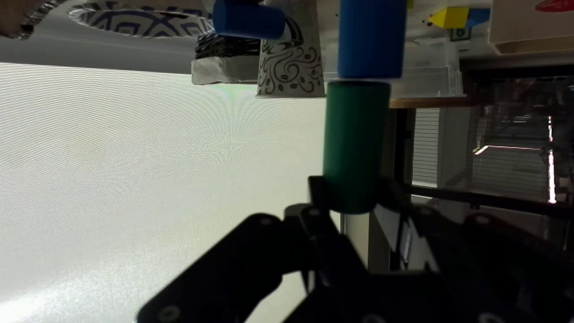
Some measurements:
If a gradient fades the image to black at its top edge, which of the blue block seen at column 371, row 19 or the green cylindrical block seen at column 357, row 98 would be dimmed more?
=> The blue block
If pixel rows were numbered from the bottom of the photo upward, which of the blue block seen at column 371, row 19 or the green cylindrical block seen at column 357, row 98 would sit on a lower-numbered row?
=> The green cylindrical block
